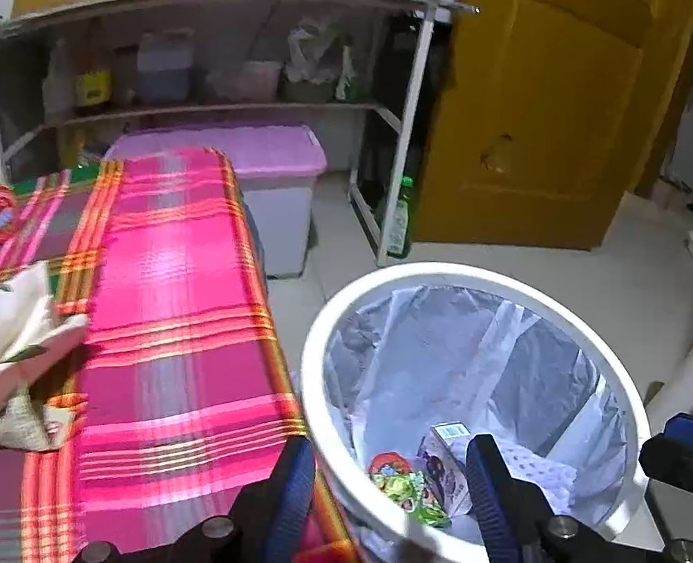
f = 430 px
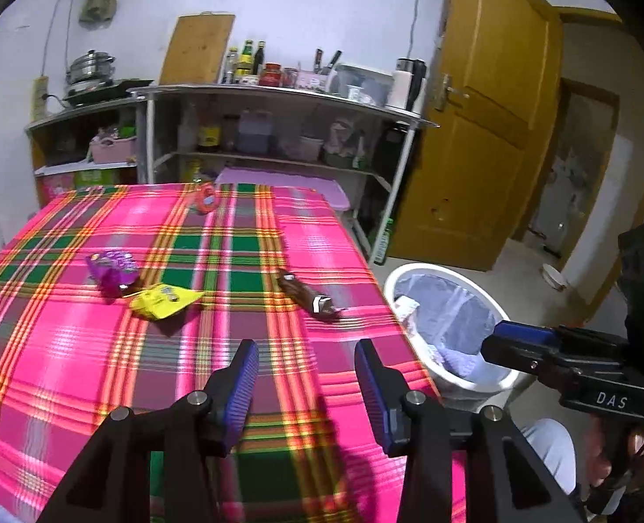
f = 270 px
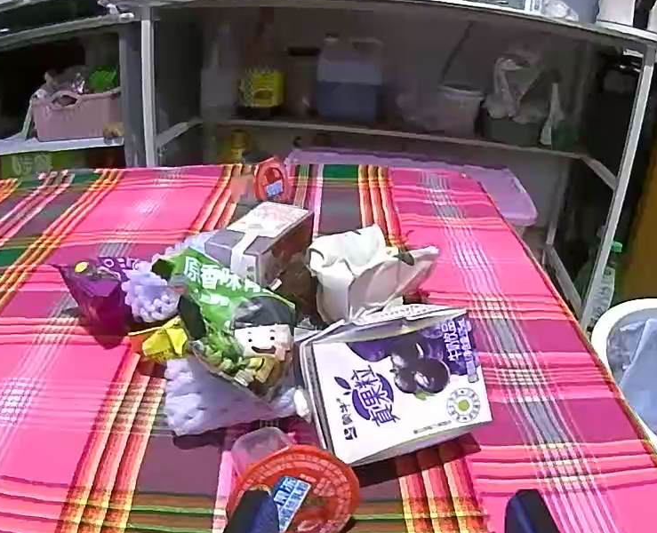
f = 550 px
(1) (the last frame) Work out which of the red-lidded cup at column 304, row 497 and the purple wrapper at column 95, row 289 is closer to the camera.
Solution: It looks like the red-lidded cup is nearer.
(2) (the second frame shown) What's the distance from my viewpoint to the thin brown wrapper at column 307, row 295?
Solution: Roughly 25.1 cm.
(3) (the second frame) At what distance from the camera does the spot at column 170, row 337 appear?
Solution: I'd say 19.5 cm.
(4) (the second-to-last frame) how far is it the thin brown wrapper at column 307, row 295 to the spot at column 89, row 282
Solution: About 24.4 cm apart.
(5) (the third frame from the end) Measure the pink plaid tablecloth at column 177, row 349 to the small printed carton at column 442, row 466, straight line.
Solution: It comes to 24.2 cm.
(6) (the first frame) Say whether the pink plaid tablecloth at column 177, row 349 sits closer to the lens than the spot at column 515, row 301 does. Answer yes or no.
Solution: yes
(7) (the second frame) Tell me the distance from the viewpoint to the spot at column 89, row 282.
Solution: It's roughly 21.3 cm from the lens.
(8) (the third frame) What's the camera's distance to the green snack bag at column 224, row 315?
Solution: Roughly 21.8 cm.
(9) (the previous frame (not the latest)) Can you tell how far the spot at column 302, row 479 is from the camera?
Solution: Roughly 12.6 cm from the viewpoint.
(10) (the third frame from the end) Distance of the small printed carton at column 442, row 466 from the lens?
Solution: Roughly 32.9 cm from the viewpoint.
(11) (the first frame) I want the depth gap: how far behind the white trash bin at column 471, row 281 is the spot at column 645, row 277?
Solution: The spot at column 645, row 277 sits 105.9 cm further back.
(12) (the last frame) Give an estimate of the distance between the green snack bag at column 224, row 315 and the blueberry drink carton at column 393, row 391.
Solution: Around 7.4 cm, point to point.
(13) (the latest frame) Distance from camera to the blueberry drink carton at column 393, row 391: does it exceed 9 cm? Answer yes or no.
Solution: yes
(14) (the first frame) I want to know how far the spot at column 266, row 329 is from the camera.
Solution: Depth: 22.8 cm.
